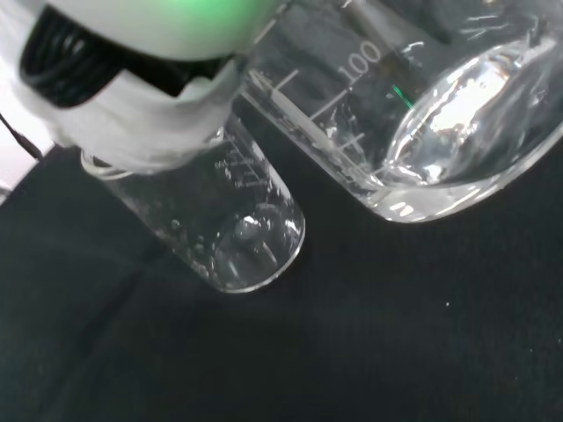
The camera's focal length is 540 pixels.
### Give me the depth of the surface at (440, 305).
Roughly 217 mm.

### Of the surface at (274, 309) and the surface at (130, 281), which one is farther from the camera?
The surface at (130, 281).

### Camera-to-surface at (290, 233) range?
Roughly 269 mm.

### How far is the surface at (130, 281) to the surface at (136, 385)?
Roughly 74 mm.

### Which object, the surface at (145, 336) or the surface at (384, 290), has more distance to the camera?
The surface at (145, 336).

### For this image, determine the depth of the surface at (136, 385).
Roughly 263 mm.

